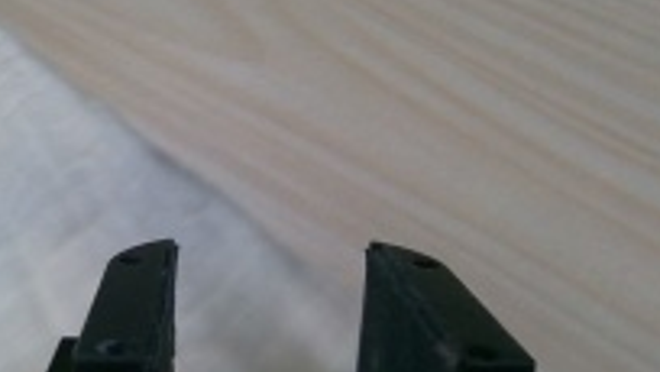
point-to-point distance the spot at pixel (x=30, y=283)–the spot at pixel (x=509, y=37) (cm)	13.4
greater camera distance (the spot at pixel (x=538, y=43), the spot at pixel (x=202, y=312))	spot at pixel (x=538, y=43)
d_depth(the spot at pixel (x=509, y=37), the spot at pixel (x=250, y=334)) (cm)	5.6
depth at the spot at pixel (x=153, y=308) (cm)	7.7
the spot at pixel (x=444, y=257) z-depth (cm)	15.4
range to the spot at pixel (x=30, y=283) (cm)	14.1
